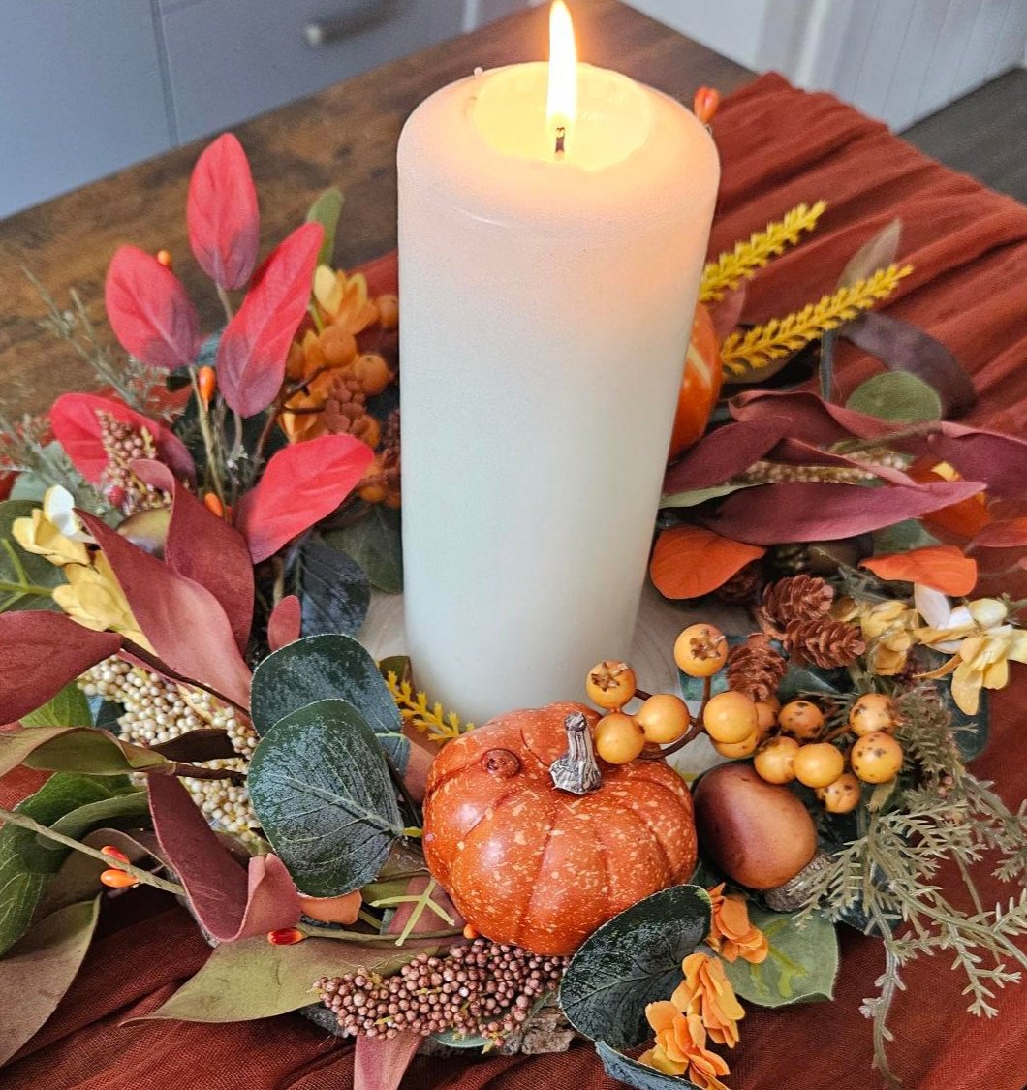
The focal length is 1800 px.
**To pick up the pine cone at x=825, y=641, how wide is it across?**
0.013 meters

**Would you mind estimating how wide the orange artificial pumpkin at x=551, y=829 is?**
0.063 meters

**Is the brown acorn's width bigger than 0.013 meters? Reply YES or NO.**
YES

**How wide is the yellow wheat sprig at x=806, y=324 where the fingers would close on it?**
0.010 meters

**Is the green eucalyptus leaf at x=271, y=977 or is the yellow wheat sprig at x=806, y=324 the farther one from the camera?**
The yellow wheat sprig

